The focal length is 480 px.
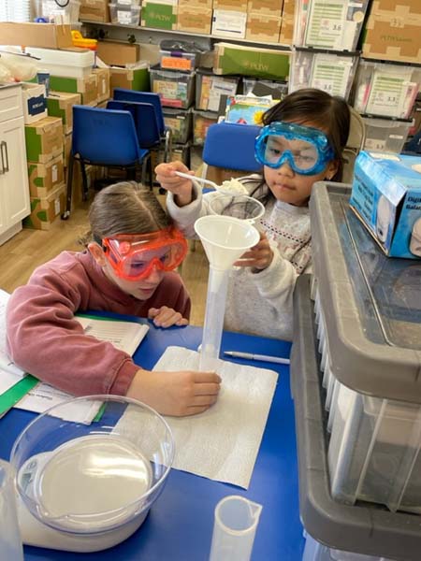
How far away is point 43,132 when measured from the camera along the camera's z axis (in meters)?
3.28

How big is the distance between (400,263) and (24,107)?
3193 millimetres

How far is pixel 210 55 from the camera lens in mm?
4824

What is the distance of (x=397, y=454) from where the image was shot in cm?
42

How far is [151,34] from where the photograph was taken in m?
4.97

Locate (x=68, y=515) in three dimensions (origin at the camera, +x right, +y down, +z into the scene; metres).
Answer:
(-0.16, 0.27, 0.55)

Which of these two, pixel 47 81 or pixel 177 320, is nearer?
pixel 177 320

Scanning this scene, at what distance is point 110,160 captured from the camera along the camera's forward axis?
3.59 meters

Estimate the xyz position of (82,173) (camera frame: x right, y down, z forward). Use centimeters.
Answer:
(-107, -89, 398)

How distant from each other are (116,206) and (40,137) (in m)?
2.56

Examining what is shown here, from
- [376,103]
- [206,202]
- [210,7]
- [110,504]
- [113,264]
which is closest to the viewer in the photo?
[110,504]

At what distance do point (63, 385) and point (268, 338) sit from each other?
1.54 ft

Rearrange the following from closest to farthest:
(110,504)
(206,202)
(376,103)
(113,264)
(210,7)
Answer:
(110,504) < (113,264) < (206,202) < (376,103) < (210,7)

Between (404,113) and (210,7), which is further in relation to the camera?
(210,7)

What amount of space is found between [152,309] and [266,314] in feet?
1.04

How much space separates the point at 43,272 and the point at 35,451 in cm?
42

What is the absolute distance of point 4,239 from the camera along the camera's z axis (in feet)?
10.5

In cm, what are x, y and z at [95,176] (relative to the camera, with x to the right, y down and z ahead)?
(-109, -99, 452)

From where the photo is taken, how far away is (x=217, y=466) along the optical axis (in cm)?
69

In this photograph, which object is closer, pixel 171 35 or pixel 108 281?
pixel 108 281

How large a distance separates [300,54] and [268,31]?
1.77 meters

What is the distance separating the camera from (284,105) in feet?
3.92

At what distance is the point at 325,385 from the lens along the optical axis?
1.93 ft
